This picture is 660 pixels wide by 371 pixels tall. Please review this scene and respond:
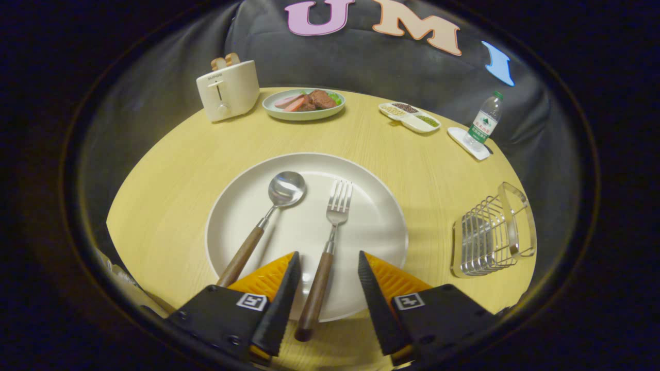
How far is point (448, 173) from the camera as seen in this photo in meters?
0.28

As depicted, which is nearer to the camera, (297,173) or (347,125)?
(297,173)

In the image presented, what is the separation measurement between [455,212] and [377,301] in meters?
0.24

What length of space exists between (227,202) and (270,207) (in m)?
0.06

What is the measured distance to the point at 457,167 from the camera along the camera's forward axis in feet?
0.98

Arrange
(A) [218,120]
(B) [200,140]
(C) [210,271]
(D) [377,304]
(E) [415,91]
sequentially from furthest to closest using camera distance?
(E) [415,91]
(A) [218,120]
(B) [200,140]
(C) [210,271]
(D) [377,304]

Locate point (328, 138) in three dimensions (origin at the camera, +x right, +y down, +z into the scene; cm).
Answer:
(-1.0, -12.1, 31.5)

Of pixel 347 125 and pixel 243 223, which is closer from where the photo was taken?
pixel 243 223

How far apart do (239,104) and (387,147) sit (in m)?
0.37

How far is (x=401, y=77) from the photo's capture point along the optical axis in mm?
468

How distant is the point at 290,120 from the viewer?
1.075 ft

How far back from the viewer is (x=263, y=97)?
1.503 ft

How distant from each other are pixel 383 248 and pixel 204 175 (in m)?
0.30

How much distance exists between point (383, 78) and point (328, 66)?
230mm

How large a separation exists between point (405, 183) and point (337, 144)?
0.483 feet

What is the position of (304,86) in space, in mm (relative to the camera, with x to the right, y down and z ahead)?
(-131, -546, 610)

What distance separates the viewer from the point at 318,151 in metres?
0.29

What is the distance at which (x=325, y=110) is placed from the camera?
31.9cm

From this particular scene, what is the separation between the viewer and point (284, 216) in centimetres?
19.0

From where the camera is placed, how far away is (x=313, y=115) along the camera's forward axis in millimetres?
320

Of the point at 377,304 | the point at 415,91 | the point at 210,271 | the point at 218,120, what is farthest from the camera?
the point at 415,91

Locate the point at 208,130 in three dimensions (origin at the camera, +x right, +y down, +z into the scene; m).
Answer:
(-0.332, -0.189, 0.325)
